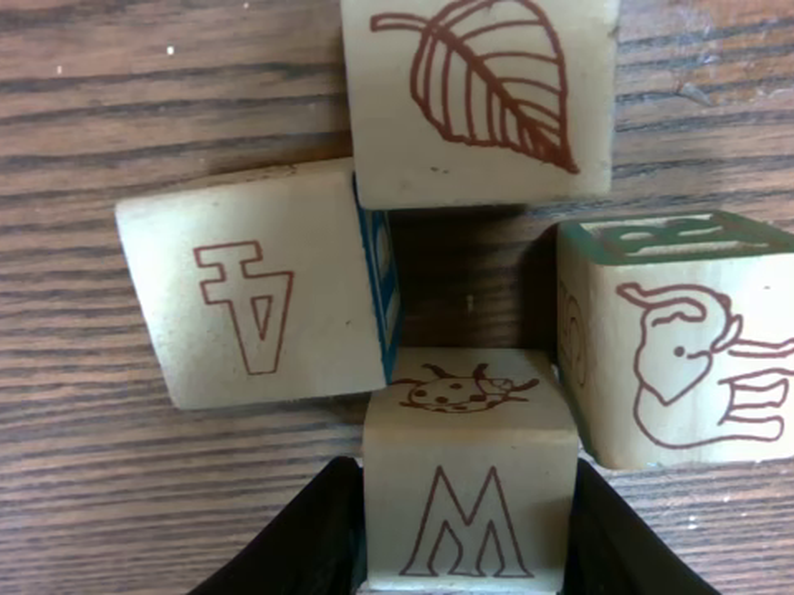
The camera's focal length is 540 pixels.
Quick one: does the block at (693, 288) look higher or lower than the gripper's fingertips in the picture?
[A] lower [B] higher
B
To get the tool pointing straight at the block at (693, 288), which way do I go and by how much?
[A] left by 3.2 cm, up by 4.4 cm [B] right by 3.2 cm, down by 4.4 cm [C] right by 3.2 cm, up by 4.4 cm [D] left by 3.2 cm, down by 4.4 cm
C
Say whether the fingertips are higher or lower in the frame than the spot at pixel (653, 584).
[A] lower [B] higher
B
